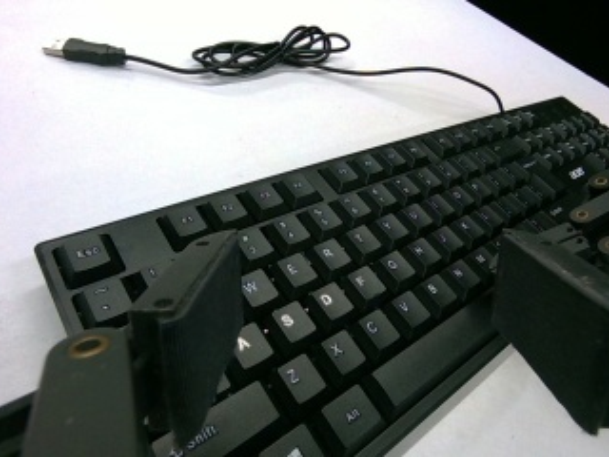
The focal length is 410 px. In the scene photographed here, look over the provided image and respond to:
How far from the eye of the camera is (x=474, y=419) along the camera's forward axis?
0.541 ft

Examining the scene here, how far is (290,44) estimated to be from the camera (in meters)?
0.321

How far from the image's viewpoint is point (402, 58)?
392 mm

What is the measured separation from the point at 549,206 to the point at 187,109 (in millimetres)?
235

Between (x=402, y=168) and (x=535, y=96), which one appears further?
(x=535, y=96)

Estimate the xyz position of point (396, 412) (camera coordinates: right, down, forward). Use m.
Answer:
(0.033, 0.065, 0.143)

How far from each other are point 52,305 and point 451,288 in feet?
0.545

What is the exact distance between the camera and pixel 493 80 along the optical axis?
405 mm

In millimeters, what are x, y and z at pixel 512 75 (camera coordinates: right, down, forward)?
(225, -166, 428)

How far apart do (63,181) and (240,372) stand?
0.133 meters

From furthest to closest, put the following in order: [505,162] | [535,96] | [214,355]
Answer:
[535,96]
[505,162]
[214,355]

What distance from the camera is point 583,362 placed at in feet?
0.224

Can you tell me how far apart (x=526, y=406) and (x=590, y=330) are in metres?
0.132

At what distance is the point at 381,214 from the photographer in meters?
0.208

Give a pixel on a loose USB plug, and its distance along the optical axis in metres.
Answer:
(77, 46), 0.270 metres

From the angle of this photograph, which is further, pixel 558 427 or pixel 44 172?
pixel 44 172

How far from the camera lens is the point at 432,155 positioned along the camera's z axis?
0.836ft

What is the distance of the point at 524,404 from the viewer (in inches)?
6.83
